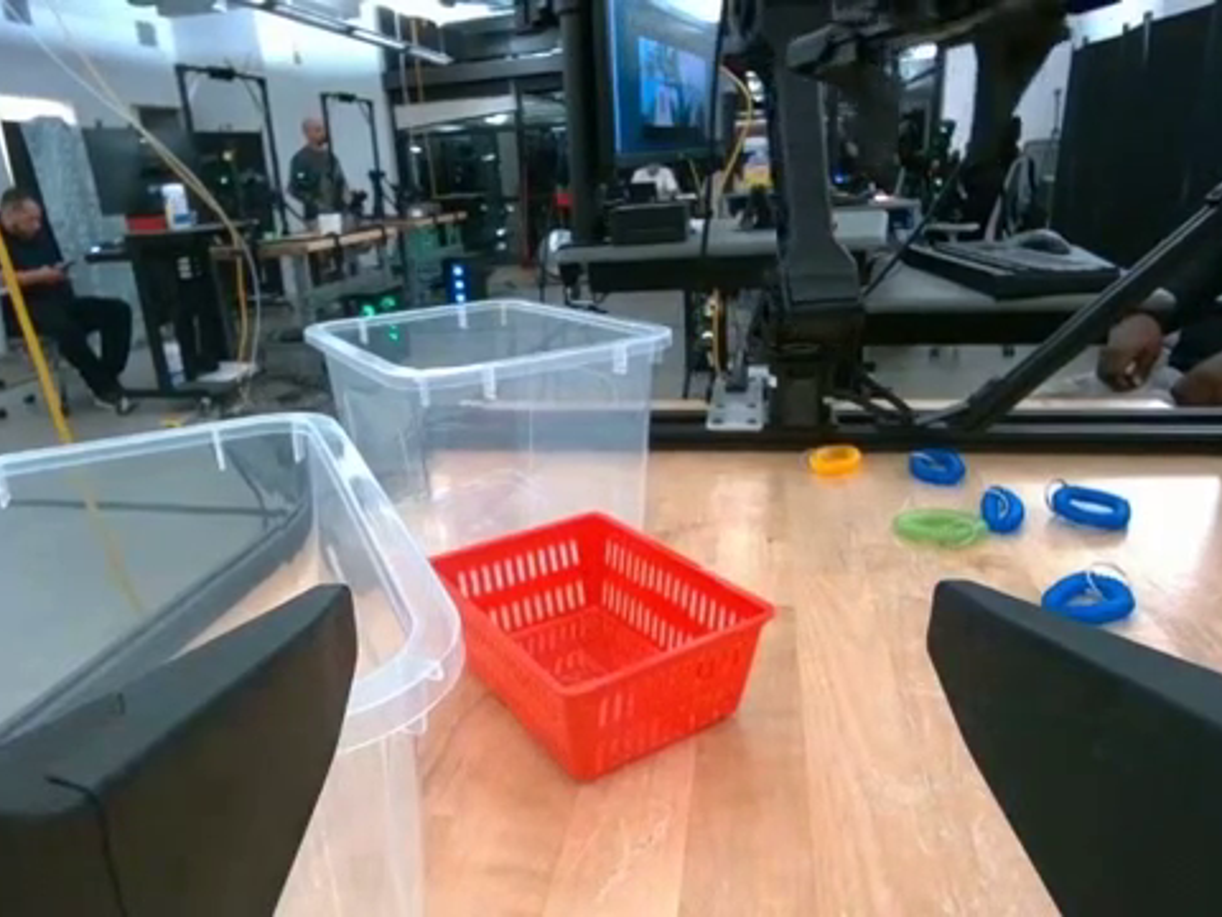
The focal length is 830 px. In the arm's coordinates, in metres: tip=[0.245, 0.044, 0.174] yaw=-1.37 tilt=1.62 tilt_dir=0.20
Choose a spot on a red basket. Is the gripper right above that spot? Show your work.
Red basket: pixel (604, 625)
Spot straight below the gripper: below the picture
Offset right in the picture ≈ 0.001 m
Offset up in the picture ≈ 0.306 m
Picture right, in the arm's axes = (cos(yaw), sin(yaw)) = (cos(-1.37), sin(-1.37)) = (0.199, -0.980)
Picture up, in the arm's axes = (-sin(yaw), cos(yaw)) = (0.980, 0.199)
Move = offset right * picture right + offset up * picture up = 0.001 * (0.199, -0.980) + 0.306 * (0.980, 0.199) = (0.300, 0.060) m
New position = tip + move = (0.245, 0.044) + (0.300, 0.060) = (0.545, 0.104) m
Length of the move = sqrt(0.300^2 + 0.060^2) = 0.306 m
Lined up (within 0.02 m)? 0.306 >= 0.02, so no
